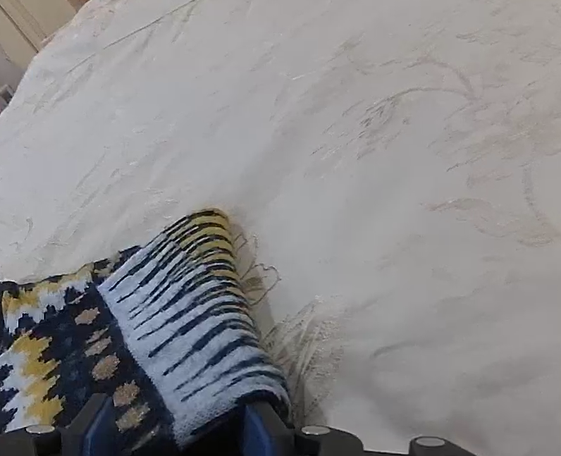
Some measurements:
i need the depth for pixel column 433, row 377
(in cm)
14 cm
i need the depth for pixel column 454, row 291
(in cm)
15 cm
i need the depth for pixel column 58, row 45
(in cm)
85 cm
i need the depth for pixel column 430, row 62
(in cm)
27 cm
i need the depth for pixel column 542, row 194
(in cm)
16 cm
i need the depth for pixel column 117, row 273
(in cm)
24 cm
Could you estimate how far pixel column 380, row 265 is from the camera? (in cm)
18 cm
